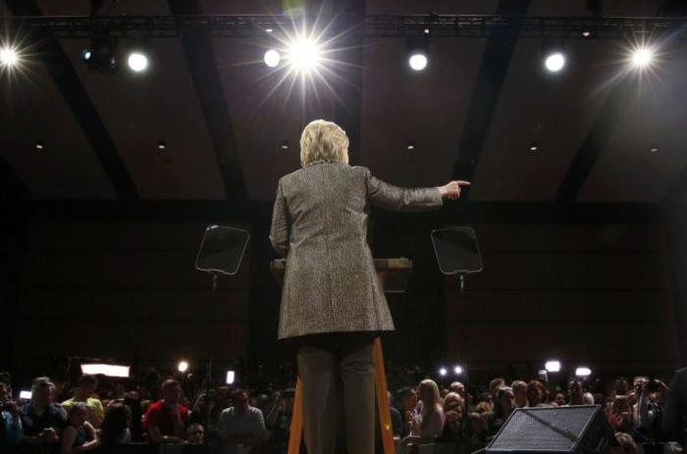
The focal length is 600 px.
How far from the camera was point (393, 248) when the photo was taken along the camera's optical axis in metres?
12.0

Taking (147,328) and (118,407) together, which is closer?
(118,407)

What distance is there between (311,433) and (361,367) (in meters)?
0.28

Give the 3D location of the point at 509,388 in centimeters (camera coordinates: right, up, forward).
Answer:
(172, -168, 618)

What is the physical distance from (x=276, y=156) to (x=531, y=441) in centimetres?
833

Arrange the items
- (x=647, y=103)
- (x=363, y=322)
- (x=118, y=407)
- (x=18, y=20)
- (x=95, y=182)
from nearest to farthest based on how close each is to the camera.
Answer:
(x=363, y=322)
(x=118, y=407)
(x=18, y=20)
(x=647, y=103)
(x=95, y=182)

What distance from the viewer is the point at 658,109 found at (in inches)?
367

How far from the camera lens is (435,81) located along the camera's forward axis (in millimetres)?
9033

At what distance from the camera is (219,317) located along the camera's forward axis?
11.3 metres

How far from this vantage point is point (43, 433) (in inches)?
172

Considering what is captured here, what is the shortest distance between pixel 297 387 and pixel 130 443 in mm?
2766

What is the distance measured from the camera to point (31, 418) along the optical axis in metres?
4.67

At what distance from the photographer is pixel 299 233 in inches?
84.0

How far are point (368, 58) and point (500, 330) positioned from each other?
5.77 meters

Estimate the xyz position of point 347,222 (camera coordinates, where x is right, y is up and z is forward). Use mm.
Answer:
(15, 16, 2093)

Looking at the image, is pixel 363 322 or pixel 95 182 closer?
pixel 363 322

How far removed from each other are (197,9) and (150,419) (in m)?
5.15

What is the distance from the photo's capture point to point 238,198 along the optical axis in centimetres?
1126

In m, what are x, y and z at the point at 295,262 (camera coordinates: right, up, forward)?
(-0.17, -0.12, 2.09)

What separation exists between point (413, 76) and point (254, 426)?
566 centimetres

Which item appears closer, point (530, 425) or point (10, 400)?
point (530, 425)

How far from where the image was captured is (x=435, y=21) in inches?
296

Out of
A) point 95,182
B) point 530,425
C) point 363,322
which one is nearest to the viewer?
point 363,322
